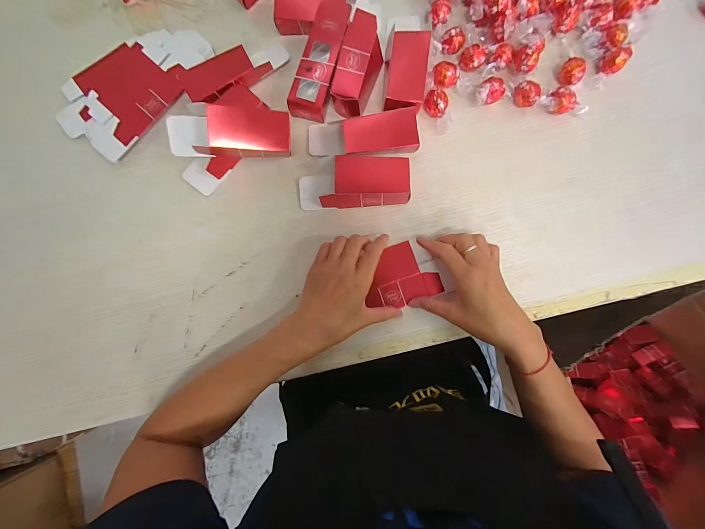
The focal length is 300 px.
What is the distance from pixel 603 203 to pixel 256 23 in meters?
0.53

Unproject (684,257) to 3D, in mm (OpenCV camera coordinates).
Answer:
(413, -9, 378)

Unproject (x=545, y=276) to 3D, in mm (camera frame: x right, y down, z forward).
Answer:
(243, 15, 384)

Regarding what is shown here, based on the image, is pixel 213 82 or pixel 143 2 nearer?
pixel 213 82

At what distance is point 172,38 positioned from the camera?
1.361 feet

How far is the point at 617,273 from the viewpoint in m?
0.38

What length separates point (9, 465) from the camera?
1015mm

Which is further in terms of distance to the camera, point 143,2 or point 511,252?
point 143,2

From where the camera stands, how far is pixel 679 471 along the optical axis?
77.6 centimetres

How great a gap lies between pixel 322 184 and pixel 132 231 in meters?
0.29

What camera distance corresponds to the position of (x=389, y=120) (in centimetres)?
37.2

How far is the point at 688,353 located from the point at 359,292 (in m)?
1.03

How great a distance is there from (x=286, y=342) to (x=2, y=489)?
5.001ft

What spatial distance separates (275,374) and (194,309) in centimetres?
15.6

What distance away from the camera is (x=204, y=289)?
0.40 meters

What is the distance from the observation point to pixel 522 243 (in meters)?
0.39

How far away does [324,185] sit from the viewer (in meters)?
0.40

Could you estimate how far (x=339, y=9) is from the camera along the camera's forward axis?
1.248 ft

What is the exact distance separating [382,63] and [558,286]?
37.2 cm

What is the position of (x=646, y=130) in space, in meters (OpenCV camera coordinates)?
(0.388, -0.177, 0.402)
